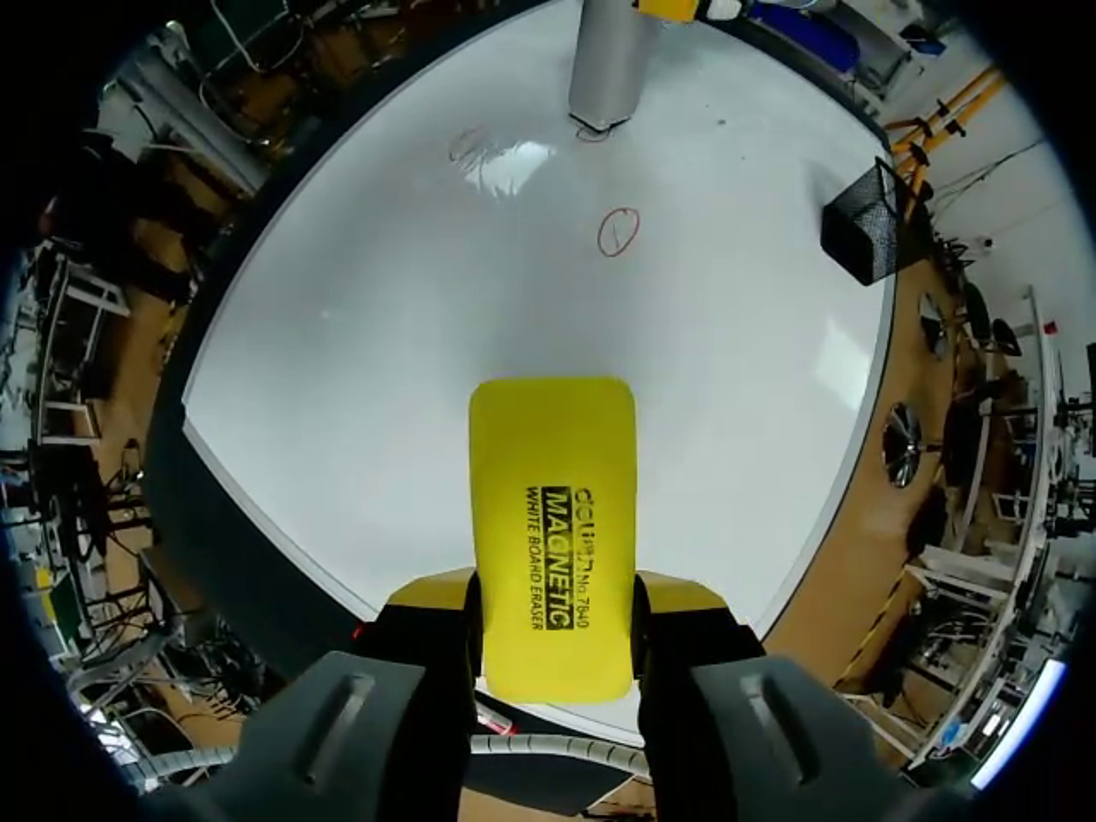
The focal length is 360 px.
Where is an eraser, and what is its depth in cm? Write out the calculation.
Pixel: (552, 464)
Endpoints: (473, 541), (636, 541)
Size in the image = 636 - 473 = 163 px
Real size ≈ 4.5 cm
Depth = focal length * real size / size in the image = 360 * 4.5 / 163 = 9.9 cm
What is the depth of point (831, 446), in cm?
23.6
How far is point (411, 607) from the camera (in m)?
0.078
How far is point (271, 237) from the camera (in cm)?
23.4
